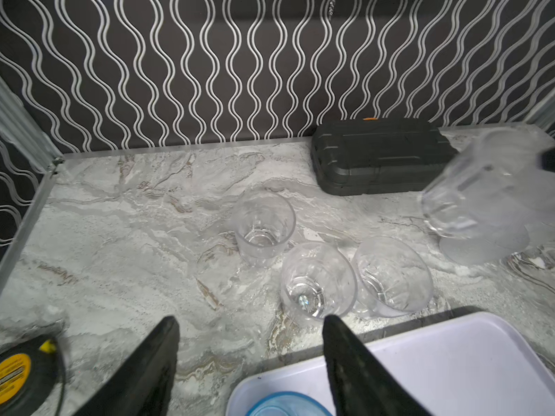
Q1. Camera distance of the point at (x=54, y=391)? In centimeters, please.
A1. It's 24.7 centimeters away.

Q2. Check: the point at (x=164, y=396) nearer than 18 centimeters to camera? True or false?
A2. true

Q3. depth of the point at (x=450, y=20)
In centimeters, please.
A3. Depth: 45.5 centimeters.

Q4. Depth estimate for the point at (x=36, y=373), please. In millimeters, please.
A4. The camera is 229 millimeters from the point at (x=36, y=373).

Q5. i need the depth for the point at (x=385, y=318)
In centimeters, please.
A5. I'd say 34.4 centimeters.

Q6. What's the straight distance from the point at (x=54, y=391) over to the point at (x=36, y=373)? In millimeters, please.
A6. Roughly 35 millimeters in a straight line.

